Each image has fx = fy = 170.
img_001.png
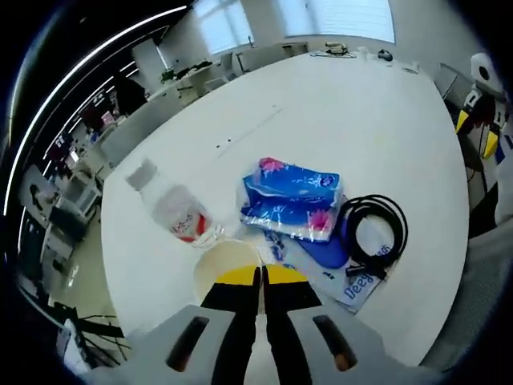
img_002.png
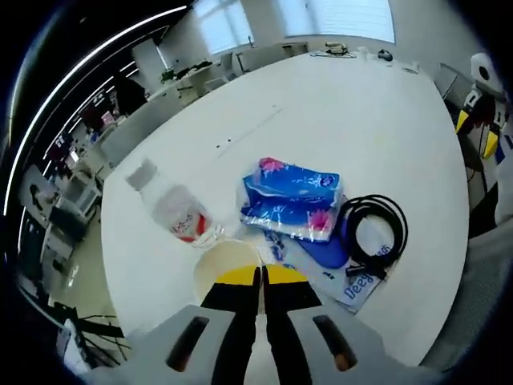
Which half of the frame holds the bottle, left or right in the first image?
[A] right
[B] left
B
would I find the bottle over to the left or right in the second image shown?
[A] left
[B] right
A
